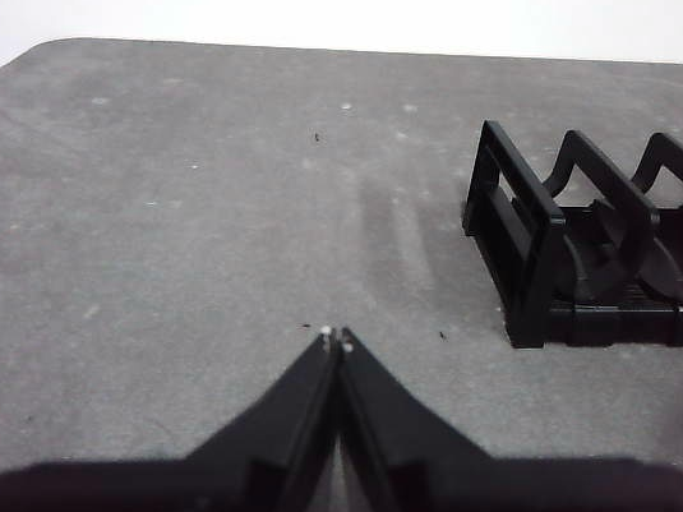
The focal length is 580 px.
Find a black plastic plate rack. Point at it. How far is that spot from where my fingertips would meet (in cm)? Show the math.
Where the fingertips would meet: at (336, 347), depth ~ 13.3 cm
Black plastic plate rack: at (617, 268), depth ~ 30.0 cm
Forward = object depth - fingertip depth = 30.0 - 13.3 = 16.7 cm
Right of the fingertips ~ 14.5 cm
Down from the fingertips ~ -0.7 cm
Straight-line distance = sqrt(forward**2 + right**2 + down**2) = sqrt(16.7**2 + 14.5**2 + (-0.7)**2) = 22.1 cm
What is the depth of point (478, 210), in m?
0.383
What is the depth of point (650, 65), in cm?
73.9
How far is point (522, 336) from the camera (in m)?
0.302
